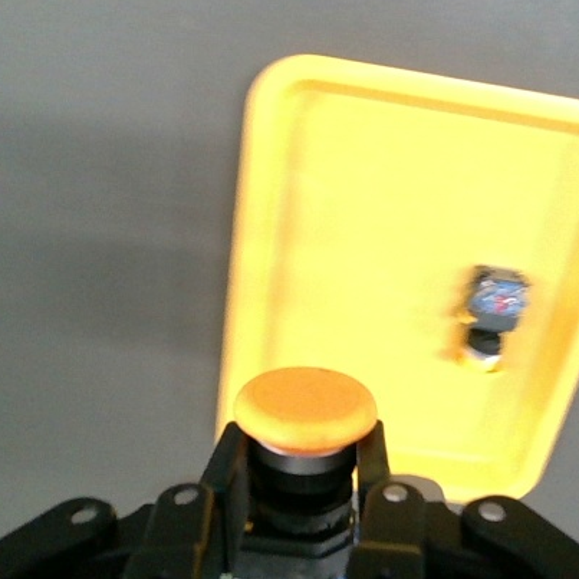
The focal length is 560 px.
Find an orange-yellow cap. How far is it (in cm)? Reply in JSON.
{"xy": [305, 408], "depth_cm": 14.7}
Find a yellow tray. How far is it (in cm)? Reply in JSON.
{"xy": [354, 206], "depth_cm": 39.5}
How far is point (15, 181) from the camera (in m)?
0.40
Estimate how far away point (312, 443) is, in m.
0.14
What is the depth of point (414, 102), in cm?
36.0
